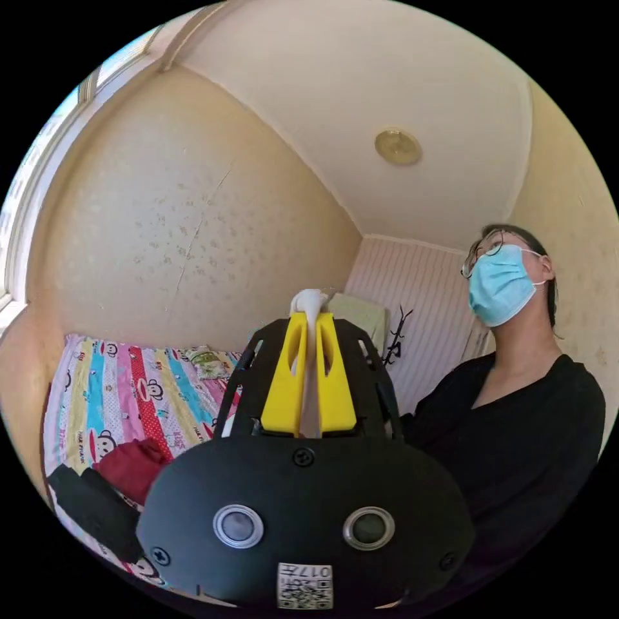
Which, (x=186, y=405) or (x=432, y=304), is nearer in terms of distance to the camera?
(x=186, y=405)

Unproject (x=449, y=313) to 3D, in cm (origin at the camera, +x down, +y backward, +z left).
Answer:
(-3.7, -215.8, -196.2)

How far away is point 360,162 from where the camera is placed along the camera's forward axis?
4.657 ft

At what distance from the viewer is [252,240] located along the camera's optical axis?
5.526 ft

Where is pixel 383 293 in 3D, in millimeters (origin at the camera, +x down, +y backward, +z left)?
(-351, -2690, -1129)

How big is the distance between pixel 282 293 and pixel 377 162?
72.28 inches

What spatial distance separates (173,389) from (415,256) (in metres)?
3.272

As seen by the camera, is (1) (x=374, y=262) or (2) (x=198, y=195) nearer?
(2) (x=198, y=195)

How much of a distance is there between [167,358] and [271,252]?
1.484 m

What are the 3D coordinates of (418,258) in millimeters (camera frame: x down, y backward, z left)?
(-875, -2420, -1629)

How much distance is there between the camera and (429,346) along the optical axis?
2.298 m

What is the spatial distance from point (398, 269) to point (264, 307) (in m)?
2.052

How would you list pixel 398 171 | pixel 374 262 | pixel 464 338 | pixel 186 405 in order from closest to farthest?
pixel 186 405 < pixel 398 171 < pixel 464 338 < pixel 374 262

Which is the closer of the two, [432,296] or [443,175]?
[443,175]

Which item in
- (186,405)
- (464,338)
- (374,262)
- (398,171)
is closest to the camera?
(186,405)

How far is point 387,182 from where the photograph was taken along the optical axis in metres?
1.534

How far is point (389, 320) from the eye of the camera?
2631 millimetres

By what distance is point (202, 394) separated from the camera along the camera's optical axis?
1139mm

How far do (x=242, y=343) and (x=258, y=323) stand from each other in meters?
0.304

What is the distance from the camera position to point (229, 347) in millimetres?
1951

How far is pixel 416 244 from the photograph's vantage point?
7.942 feet

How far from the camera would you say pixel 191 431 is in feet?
2.565

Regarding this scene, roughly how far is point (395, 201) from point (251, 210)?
1622mm
